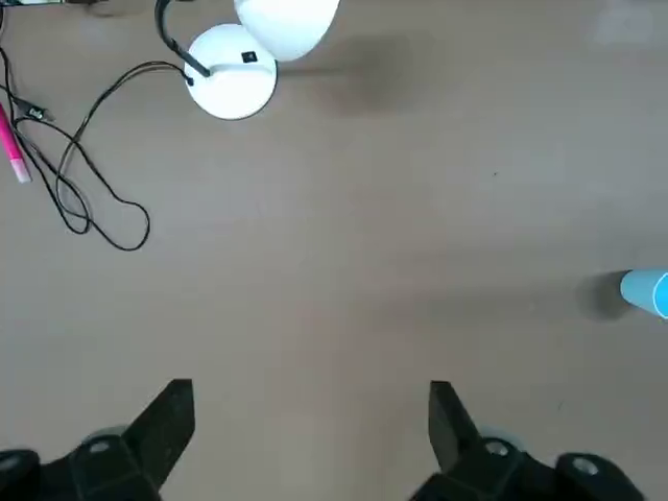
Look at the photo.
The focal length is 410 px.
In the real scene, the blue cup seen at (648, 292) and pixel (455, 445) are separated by sixty-three centimetres, point to point.
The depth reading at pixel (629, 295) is sixty-three centimetres.
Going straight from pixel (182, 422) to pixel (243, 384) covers fifty-six centimetres.
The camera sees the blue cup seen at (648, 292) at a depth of fifty-eight centimetres.
